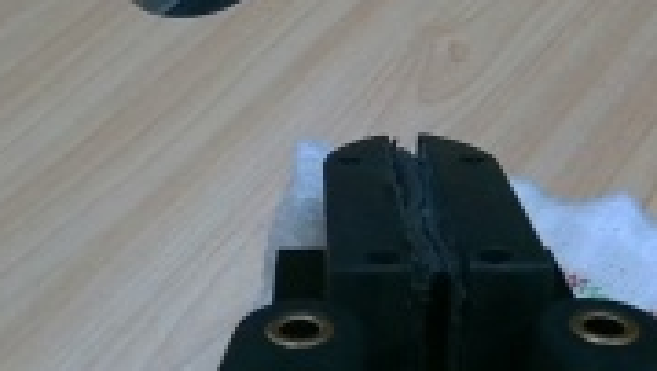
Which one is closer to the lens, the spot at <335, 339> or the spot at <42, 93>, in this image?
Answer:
The spot at <335, 339>.
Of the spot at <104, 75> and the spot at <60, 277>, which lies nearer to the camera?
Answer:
The spot at <60, 277>.
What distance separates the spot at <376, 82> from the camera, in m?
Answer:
0.243 m.
